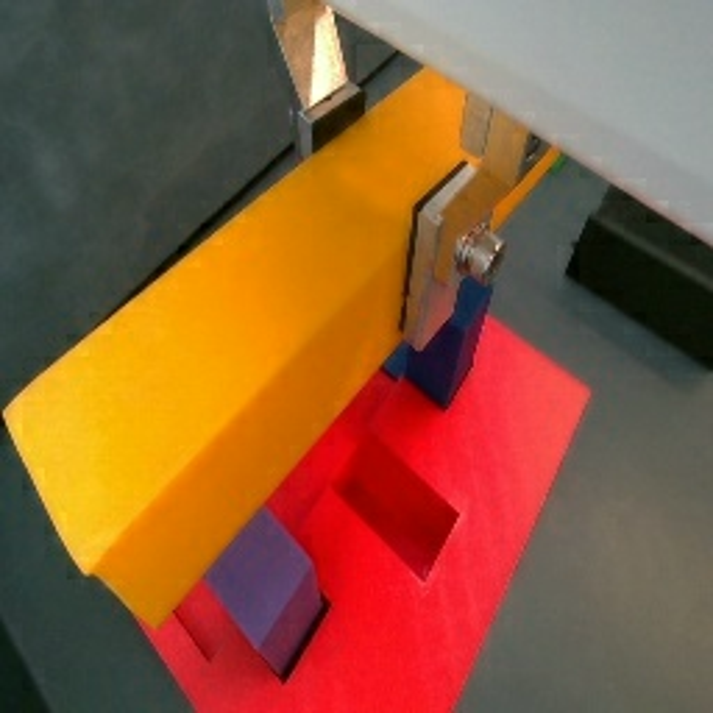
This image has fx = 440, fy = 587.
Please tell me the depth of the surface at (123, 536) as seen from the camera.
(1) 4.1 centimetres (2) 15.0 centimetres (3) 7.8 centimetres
(3) 7.8 centimetres
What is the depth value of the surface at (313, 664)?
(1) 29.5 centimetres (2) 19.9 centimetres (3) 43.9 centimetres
(2) 19.9 centimetres
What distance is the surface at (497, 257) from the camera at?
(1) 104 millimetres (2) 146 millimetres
(1) 104 millimetres
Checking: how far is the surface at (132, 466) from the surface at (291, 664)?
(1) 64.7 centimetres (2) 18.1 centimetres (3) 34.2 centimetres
(2) 18.1 centimetres
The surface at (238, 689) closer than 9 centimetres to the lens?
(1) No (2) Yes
(1) No
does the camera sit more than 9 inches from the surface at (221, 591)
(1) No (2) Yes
(1) No
